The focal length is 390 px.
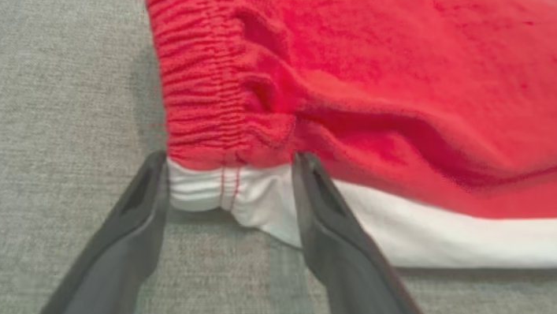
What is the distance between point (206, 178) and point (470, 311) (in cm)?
8.0

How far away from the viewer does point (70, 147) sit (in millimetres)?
108

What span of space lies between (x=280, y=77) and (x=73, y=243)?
0.069m

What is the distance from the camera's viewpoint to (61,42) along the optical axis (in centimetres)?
13.5

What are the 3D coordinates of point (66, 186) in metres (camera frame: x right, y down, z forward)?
(-0.058, 0.008, 0.100)

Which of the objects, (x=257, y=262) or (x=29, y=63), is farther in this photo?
(x=29, y=63)

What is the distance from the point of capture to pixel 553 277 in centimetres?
13.0

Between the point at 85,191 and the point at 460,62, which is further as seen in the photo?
the point at 460,62

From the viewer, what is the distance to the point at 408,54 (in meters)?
0.119

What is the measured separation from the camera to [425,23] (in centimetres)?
12.3

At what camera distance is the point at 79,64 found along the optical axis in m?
0.130

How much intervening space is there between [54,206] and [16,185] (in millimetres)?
13

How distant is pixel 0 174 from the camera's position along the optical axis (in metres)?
0.096

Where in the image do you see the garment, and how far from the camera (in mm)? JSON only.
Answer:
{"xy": [425, 69], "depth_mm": 120}

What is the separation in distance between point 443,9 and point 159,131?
0.096 m

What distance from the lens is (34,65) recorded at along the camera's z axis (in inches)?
4.87

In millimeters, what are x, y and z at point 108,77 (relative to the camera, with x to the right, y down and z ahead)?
(-60, -28, 130)

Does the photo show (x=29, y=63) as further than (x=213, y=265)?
Yes
